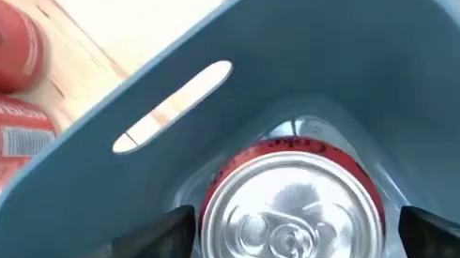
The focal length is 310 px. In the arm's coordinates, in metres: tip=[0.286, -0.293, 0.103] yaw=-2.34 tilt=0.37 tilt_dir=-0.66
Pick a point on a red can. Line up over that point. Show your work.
Red can: pixel (8, 128)
Spot straight below the gripper: (291, 196)
Gap right in the picture ≈ -0.170 m
Gap up in the picture ≈ 0.044 m
Picture right, in the arm's axes = (cos(yaw), sin(yaw)) = (cos(-2.34), sin(-2.34)) = (-0.696, -0.718)
Picture up, in the arm's axes = (-sin(yaw), cos(yaw)) = (0.718, -0.696)
Move = gap right × picture right + gap up × picture up = -0.170 × (-0.696, -0.718) + 0.044 × (0.718, -0.696) = (0.150, 0.091) m
Goal = tip + move = (0.286, -0.293) + (0.150, 0.091) = (0.436, -0.202) m
Length of the move = √(0.150² + 0.091²) = 0.175 m
Already lined up (within 0.02 m)? 0.175 ≥ 0.02, so no
